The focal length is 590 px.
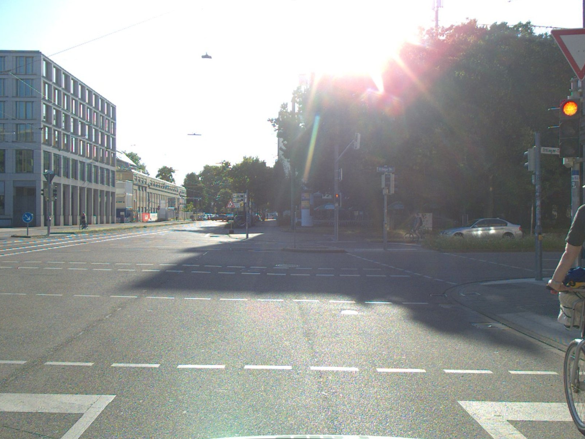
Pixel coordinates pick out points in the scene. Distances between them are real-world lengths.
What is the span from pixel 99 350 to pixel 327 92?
44.0 meters

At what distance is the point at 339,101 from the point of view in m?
45.5

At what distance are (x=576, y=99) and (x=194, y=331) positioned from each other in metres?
6.21

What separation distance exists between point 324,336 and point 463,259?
46.2ft

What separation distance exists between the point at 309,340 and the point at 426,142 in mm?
35817

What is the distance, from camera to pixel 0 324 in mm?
8266

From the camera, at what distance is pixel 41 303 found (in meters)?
10.4

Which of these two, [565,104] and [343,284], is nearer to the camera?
[565,104]

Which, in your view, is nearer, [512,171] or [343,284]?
[343,284]

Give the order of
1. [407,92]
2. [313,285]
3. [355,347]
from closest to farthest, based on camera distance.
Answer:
[355,347] < [313,285] < [407,92]

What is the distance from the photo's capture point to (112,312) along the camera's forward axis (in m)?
9.44

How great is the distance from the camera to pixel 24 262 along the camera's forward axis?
18.2 metres

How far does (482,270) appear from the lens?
58.0 ft

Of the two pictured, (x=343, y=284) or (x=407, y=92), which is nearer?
(x=343, y=284)

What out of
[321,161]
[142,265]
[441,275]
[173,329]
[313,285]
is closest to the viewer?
[173,329]

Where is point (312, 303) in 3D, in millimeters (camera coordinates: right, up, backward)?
(366, -1477, -10962)

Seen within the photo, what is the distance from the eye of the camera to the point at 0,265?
1738 cm

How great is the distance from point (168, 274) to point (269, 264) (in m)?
4.36

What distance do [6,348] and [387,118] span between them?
42296mm

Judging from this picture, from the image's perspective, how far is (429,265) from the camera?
19.3m

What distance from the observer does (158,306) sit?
33.4ft

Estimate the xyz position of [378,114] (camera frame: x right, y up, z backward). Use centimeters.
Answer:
(678, 787, -4661)

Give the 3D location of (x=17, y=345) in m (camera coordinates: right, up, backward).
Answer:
(-3.25, -1.42, -6.98)
